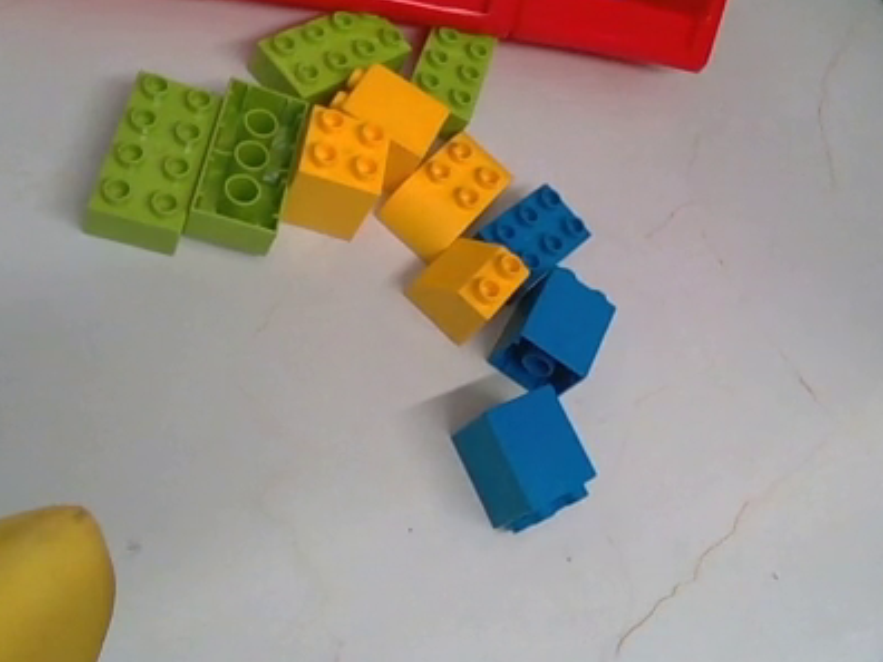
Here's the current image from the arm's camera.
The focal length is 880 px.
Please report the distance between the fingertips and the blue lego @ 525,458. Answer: Approximately 222 mm
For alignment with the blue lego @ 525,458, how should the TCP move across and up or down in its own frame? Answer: 4 mm to the left, 137 mm down
